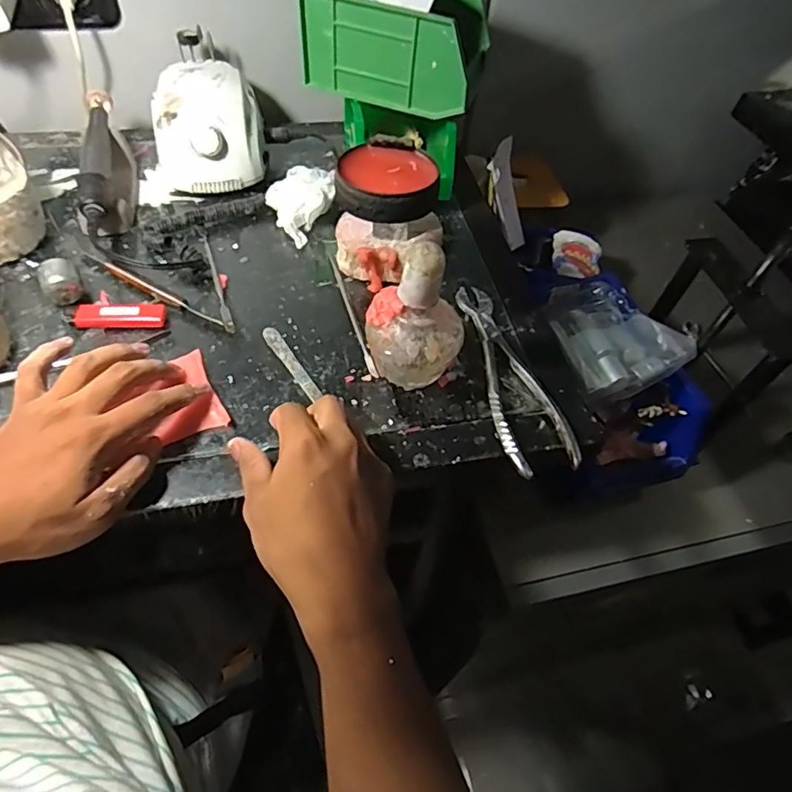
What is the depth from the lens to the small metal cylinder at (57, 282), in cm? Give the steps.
Edge pixels: (51, 258), (67, 306)
True span across the line of sight ~ 4.3 cm
Span in the image = sqrt((67 - 51)**2 + (306 - 258)**2) = 51 px
Focal length ~ 550 px
Depth = focal length * true span / span in the image = 550 * 4.3 / 51 = 46.4 cm
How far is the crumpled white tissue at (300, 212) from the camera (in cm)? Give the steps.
Edge pixels: (334, 170), (290, 237)
True span across the line of sight ~ 8.2 cm
Span in the image = sqrt((334 - 290)**2 + (237 - 170)**2) = 80 px
Depth = focal length * true span / span in the image = 550 * 8.2 / 80 = 56.4 cm
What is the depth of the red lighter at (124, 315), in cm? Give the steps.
Edge pixels: (73, 315), (166, 315)
True span across the line of sight ~ 7.9 cm
Span in the image = 166 - 73 = 93 px
Depth = focal length * true span / span in the image = 550 * 7.9 / 93 = 46.7 cm
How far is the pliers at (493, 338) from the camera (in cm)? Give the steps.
Edge pixels: (460, 285), (574, 469)
True span across the line of sight ~ 18.3 cm
Span in the image = sqrt((574 - 460)**2 + (469 - 285)**2) = 216 px
Depth = focal length * true span / span in the image = 550 * 18.3 / 216 = 46.6 cm
